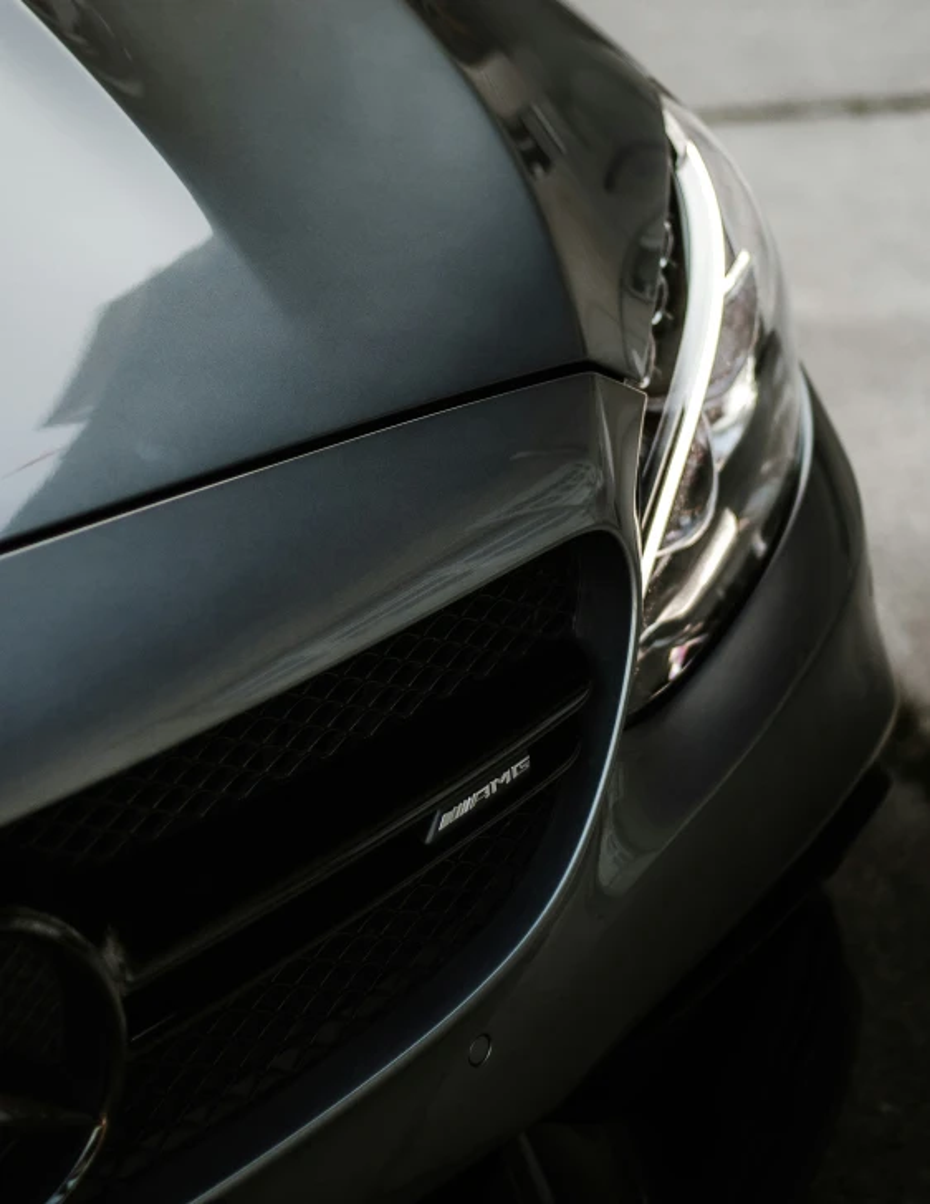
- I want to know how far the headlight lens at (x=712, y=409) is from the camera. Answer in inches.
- About 76.4 in.
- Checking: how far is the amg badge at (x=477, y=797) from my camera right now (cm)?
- It's about 170.0 cm away.
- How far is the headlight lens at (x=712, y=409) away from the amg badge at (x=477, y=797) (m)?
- They're about 0.430 m apart.
